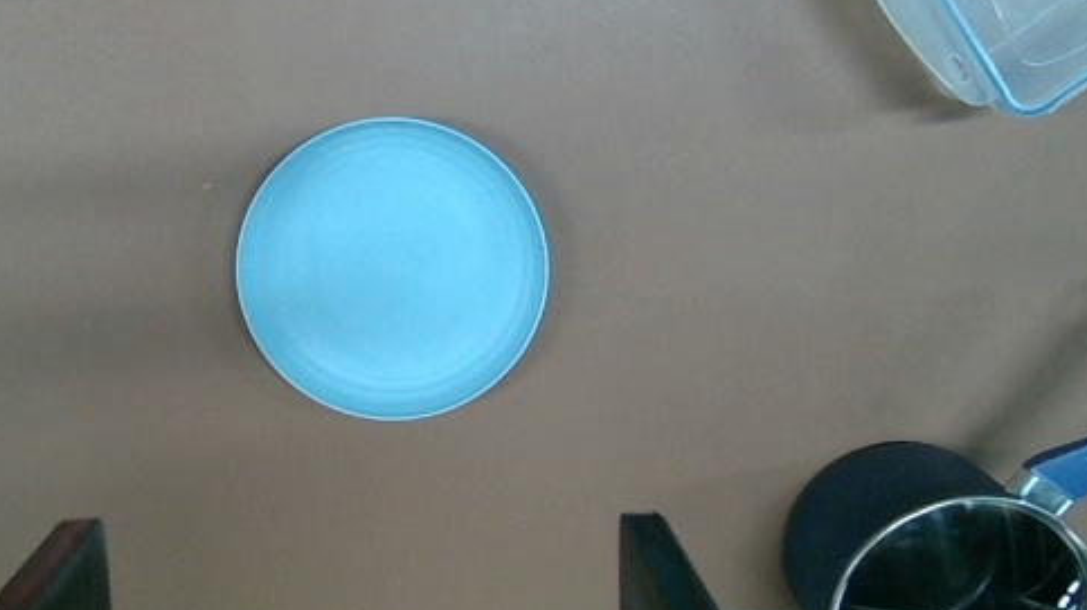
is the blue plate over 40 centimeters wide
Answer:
No
